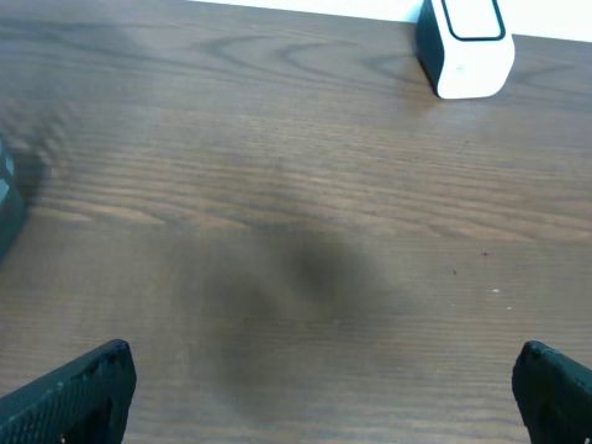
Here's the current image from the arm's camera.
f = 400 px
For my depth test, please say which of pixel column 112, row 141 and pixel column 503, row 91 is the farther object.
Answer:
pixel column 503, row 91
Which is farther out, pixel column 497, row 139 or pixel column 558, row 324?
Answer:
pixel column 497, row 139
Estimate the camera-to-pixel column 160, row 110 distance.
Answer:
17 in
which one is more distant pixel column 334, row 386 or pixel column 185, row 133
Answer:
pixel column 185, row 133
